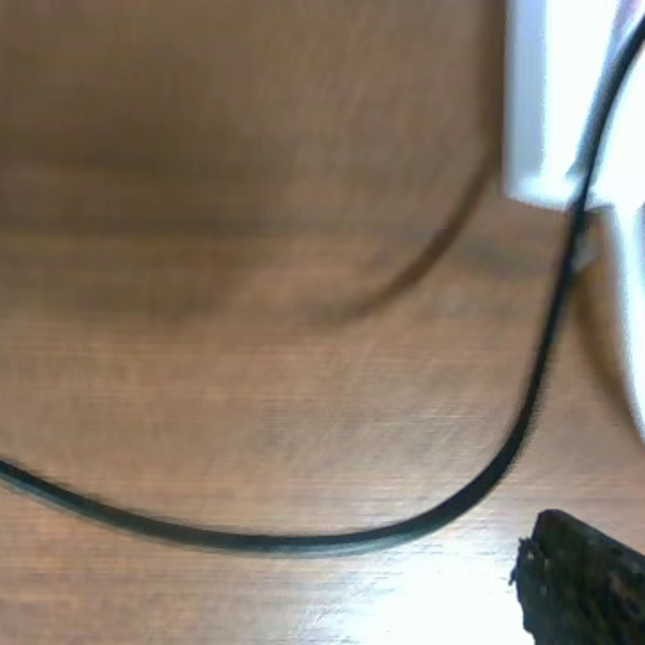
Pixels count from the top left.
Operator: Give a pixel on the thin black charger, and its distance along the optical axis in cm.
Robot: (x=278, y=540), 19.3 centimetres
